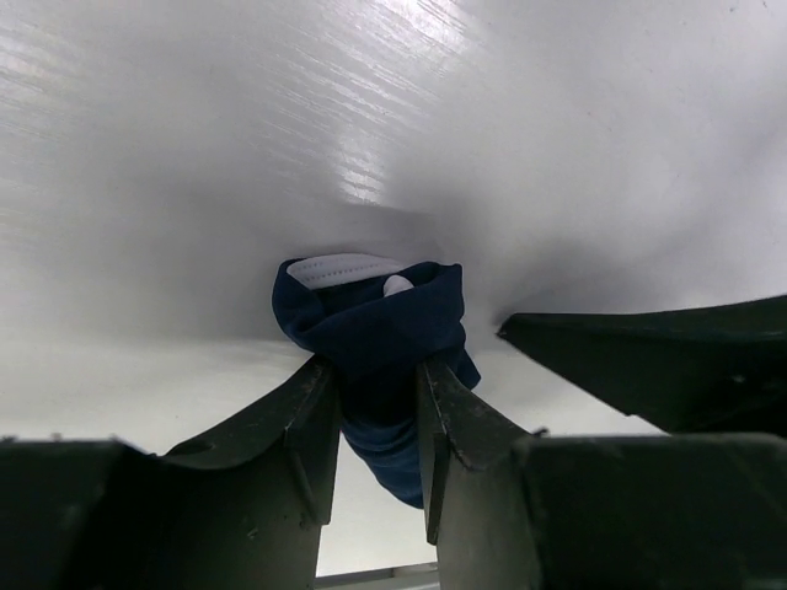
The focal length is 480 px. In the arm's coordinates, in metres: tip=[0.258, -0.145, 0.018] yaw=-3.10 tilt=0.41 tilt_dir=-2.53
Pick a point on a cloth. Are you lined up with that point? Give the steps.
Cloth: pixel (373, 334)
Where the gripper would land: (378, 354)
Error right in the image ≈ -0.004 m
Error up in the image ≈ 0.018 m
Image right, in the arm's axes = (cos(yaw), sin(yaw)) = (cos(-3.10), sin(-3.10)) = (-0.999, -0.042)
Image up, in the arm's axes = (-sin(yaw), cos(yaw)) = (0.042, -0.999)
Move = error right * image right + error up * image up = -0.004 * (-0.999, -0.042) + 0.018 * (0.042, -0.999) = (0.005, -0.018) m
Target = tip + move = (0.258, -0.145) + (0.005, -0.018) = (0.263, -0.163) m
Length of the move = sqrt(0.005^2 + (-0.018)^2) = 0.019 m
Lined up (within 0.02 m)? 0.019 < 0.02, so yes
